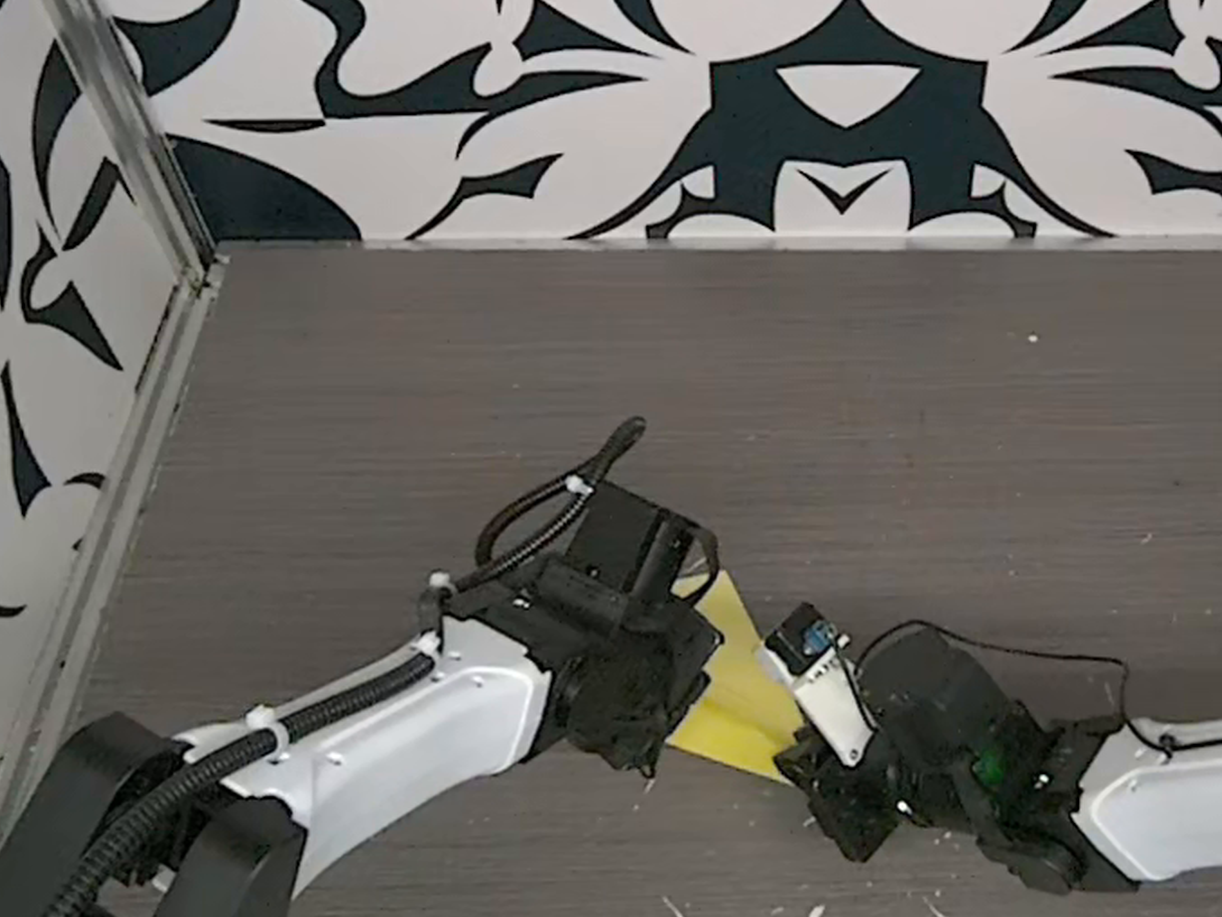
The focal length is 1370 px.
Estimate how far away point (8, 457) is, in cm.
101.1
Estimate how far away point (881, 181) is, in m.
1.241
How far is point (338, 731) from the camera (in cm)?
52.7
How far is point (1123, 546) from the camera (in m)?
1.048
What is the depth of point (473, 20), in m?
1.103
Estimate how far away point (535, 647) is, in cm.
63.9
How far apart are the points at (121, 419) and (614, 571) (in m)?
0.674
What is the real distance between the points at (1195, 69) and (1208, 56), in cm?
1.7
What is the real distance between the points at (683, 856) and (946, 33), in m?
0.667
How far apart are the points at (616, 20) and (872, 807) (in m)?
0.656
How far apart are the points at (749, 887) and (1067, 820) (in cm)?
29.0
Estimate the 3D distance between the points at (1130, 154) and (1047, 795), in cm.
70.2
